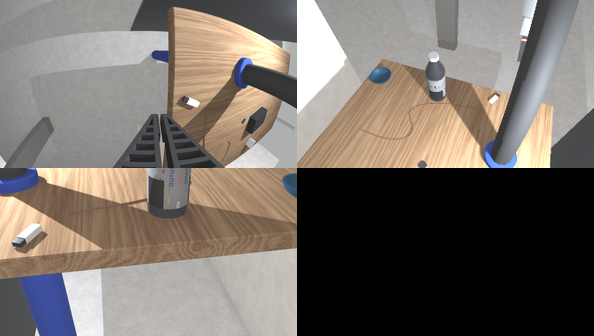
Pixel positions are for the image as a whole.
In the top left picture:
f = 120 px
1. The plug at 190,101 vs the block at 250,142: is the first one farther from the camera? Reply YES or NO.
NO
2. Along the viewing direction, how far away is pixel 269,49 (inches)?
~11.4 in
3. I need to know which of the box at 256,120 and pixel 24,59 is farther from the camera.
pixel 24,59
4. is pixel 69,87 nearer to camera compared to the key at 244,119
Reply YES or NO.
NO
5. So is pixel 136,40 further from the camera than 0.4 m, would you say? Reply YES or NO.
YES
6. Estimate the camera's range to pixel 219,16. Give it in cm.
~44.0 cm
